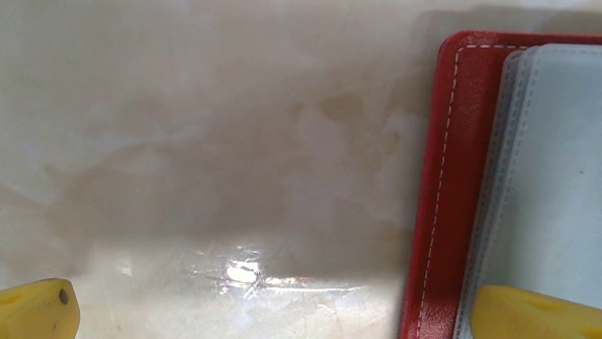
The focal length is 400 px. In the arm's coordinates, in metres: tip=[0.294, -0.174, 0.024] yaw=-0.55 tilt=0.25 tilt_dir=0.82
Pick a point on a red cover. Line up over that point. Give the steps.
Red cover: at (473, 55)
Going straight down, the gripper lands at: (272, 276)
Gap right in the picture ≈ 0.043 m
Gap up in the picture ≈ 0.057 m
Picture right, in the arm's axes = (cos(yaw), sin(yaw)) = (cos(-0.55), sin(-0.55)) = (0.853, -0.523)
Picture up, in the arm's axes = (-sin(yaw), cos(yaw)) = (0.523, 0.853)
Move = gap right · picture right + gap up · picture up = 0.043 · (0.853, -0.523) + 0.057 · (0.523, 0.853) = (0.066, 0.026) m
Target = tip + move = (0.294, -0.174) + (0.066, 0.026) = (0.360, -0.148) m
Distance to move = √(0.066² + 0.026²) = 0.071 m
Already lined up (within 0.02 m)? 0.071 ≥ 0.02, so no
